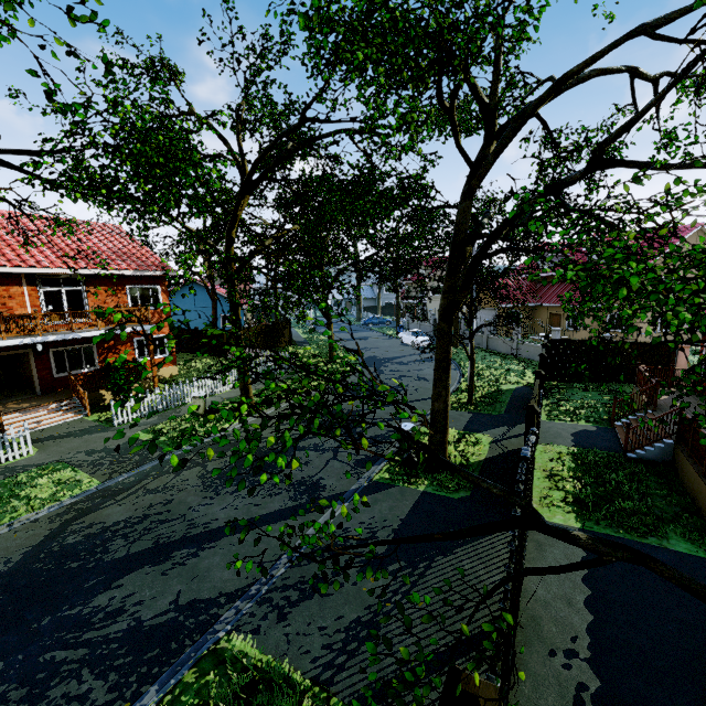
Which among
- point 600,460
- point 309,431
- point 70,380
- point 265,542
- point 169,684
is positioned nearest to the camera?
point 309,431

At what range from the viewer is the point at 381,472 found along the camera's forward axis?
10.9 metres

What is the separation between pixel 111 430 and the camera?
14500 mm

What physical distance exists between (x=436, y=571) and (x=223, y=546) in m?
4.63

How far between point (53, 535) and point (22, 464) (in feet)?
16.9

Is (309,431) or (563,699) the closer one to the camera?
(309,431)

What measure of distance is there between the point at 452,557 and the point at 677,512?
5658 millimetres

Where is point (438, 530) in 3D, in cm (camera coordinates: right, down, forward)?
(195, 404, 805)

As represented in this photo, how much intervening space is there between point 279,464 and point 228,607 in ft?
20.3

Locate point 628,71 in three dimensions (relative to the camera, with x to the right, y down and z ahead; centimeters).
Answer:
(769, -788, 987)

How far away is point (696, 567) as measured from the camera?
21.8 feet

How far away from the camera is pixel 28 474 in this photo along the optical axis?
438 inches

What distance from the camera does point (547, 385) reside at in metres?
18.9

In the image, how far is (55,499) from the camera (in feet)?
32.6

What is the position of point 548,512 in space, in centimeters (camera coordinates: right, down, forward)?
(472, 385, 852)

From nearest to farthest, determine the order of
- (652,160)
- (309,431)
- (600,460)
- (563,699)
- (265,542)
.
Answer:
(309,431), (563,699), (265,542), (600,460), (652,160)

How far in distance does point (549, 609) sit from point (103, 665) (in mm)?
7206

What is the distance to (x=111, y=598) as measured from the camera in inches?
261

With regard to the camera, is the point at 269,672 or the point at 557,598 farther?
the point at 557,598

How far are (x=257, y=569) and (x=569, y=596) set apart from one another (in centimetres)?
665

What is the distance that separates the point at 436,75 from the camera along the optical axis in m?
8.56

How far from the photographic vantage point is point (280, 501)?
9.52m

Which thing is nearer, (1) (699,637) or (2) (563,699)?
(2) (563,699)
